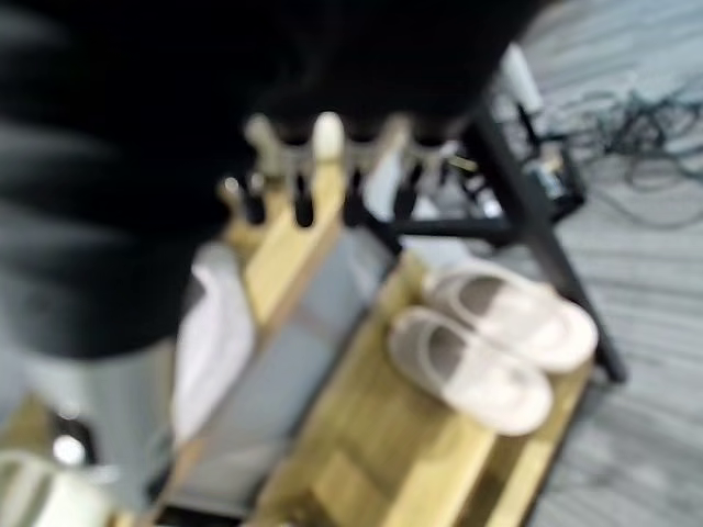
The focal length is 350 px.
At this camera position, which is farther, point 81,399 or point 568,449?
point 568,449

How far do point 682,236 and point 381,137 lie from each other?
907 millimetres

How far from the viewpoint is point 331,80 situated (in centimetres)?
7.5

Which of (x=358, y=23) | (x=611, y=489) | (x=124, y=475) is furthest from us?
(x=611, y=489)

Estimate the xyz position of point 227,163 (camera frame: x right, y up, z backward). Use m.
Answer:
(-0.022, 0.024, -0.072)

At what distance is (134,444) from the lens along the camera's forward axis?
12.0 centimetres

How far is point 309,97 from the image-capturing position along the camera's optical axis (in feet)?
0.26

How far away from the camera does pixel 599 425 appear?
64.9cm

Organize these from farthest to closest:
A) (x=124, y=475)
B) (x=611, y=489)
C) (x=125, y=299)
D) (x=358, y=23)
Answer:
(x=611, y=489), (x=124, y=475), (x=125, y=299), (x=358, y=23)

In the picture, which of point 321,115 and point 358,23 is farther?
point 321,115

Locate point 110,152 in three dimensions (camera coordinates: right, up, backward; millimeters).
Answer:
(-40, 23, -63)

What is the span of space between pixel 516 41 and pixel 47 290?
4.56 inches

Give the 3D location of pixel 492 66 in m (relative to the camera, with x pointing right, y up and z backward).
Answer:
(0.035, 0.047, -0.077)

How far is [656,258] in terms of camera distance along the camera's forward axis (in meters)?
0.71

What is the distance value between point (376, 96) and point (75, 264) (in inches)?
3.02

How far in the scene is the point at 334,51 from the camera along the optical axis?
0.07m

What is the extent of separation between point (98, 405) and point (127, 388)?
0.01 m

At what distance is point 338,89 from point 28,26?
0.05 metres

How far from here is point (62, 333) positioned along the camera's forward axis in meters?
0.09

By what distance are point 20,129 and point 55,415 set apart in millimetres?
89

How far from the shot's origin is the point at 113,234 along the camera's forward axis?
7.2 cm

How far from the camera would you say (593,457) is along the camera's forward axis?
2.078 ft

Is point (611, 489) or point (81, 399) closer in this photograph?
point (81, 399)
